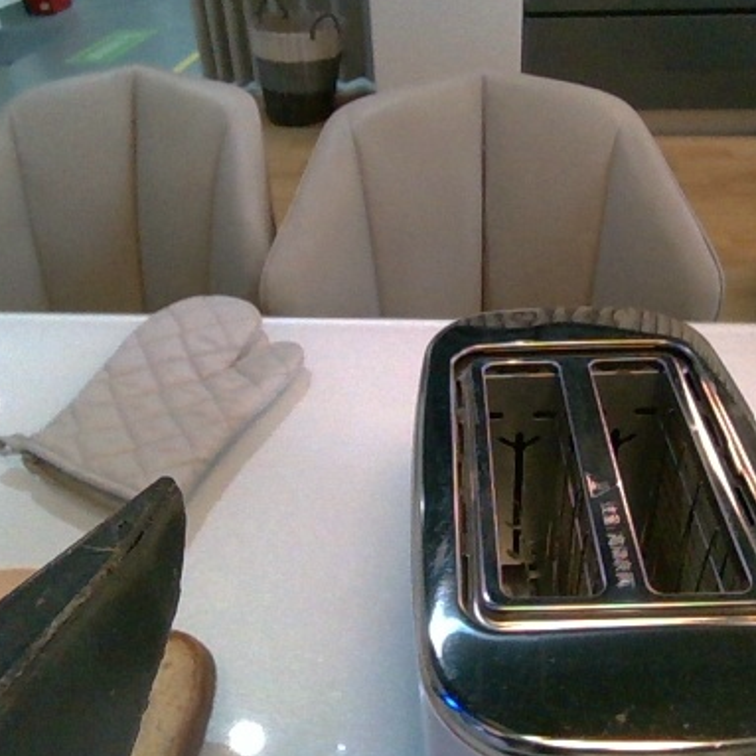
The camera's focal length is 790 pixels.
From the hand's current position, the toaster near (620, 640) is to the right.
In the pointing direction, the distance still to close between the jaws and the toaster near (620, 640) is 4 inches.
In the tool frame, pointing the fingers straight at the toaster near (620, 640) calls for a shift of 2 inches to the right and 6 inches down.
